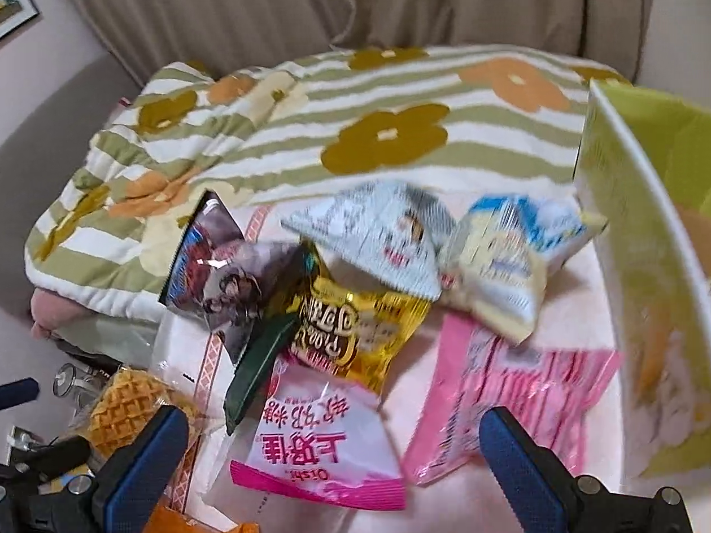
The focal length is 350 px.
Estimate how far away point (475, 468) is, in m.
0.196
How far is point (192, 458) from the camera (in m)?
0.249
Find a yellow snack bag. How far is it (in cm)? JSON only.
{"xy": [350, 334], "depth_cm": 21.8}
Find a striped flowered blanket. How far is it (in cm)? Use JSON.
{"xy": [429, 117], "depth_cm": 61.9}
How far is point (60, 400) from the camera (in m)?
0.919
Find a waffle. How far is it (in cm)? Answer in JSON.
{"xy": [134, 395], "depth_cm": 22.6}
